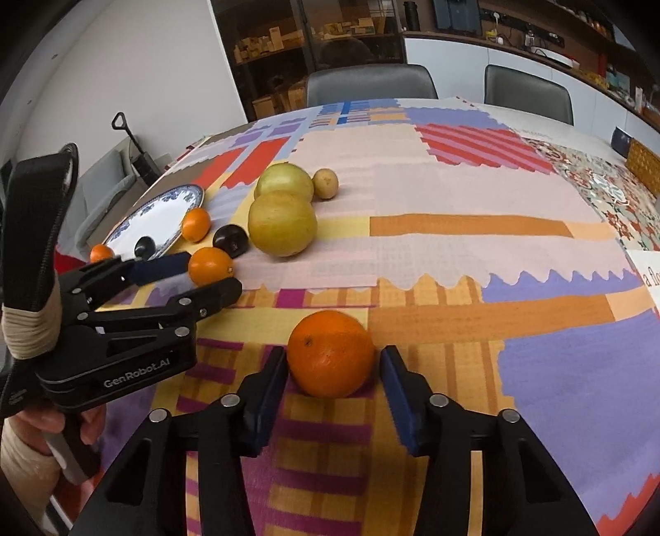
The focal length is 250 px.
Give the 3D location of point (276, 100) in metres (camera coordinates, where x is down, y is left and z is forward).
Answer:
(-0.992, 0.308, 1.089)

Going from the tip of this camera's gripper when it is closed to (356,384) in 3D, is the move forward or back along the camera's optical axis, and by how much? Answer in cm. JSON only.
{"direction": "back", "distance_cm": 2.7}

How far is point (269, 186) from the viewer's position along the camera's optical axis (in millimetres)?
188

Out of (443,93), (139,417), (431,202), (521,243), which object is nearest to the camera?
(139,417)

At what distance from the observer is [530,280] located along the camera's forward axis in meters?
0.135

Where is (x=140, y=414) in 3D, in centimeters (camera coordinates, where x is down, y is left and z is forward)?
(9.0, 13.4, 12.0)

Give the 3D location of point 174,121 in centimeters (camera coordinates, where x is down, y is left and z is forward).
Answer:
(-117.7, 115.7, 128.8)

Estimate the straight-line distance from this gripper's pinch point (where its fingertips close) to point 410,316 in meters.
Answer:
0.047

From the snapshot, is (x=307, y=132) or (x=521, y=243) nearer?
(x=521, y=243)

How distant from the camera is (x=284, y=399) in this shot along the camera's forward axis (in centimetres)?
12.1

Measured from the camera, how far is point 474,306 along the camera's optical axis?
0.134m

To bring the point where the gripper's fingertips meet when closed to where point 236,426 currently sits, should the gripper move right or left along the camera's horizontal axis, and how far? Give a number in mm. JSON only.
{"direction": "left", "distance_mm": 33}

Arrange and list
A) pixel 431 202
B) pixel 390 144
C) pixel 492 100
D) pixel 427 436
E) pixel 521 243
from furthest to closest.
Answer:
pixel 492 100, pixel 390 144, pixel 431 202, pixel 521 243, pixel 427 436

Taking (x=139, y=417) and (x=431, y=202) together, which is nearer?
(x=139, y=417)

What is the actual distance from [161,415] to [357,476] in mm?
85

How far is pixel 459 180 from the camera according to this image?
0.716 ft

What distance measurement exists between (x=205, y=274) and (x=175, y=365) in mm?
82

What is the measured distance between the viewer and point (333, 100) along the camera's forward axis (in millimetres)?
568

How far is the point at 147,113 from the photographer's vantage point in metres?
1.179

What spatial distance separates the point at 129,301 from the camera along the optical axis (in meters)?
0.195

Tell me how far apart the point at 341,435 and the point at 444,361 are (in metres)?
0.063

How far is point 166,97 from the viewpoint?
3.683ft

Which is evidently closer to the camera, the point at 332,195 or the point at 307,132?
the point at 332,195

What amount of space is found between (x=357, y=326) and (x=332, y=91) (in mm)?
710

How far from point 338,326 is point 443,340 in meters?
0.061

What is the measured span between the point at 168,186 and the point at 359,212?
40.6 centimetres

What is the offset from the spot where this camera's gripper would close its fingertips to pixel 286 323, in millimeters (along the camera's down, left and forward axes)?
(-13, 30, 21)
